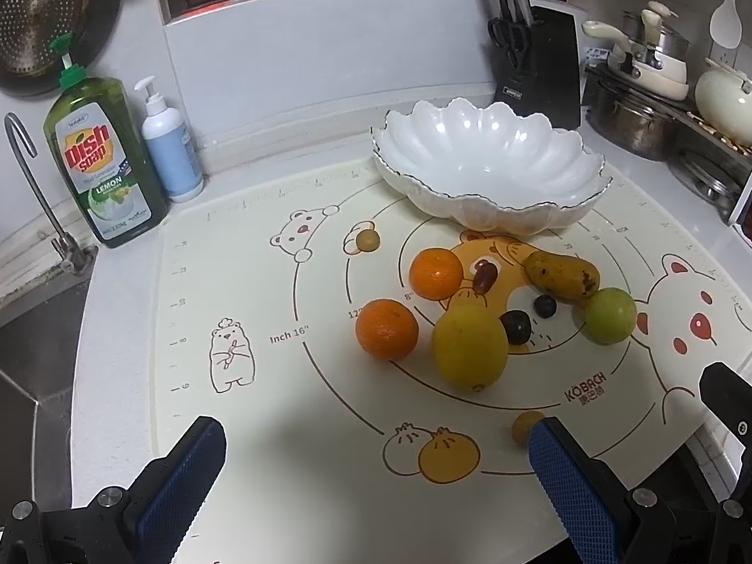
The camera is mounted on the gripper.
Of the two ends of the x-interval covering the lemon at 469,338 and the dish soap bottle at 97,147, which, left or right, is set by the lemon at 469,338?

Right

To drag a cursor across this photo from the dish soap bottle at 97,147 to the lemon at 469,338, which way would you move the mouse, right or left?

Right

